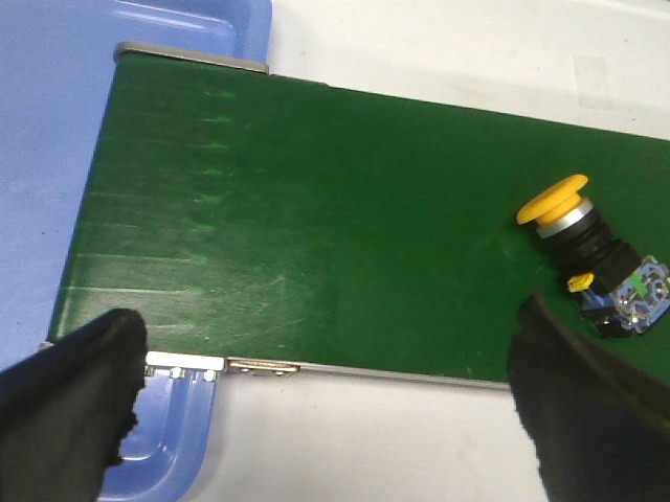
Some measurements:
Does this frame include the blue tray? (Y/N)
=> Y
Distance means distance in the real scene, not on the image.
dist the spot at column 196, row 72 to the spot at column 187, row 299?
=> 12.0 cm
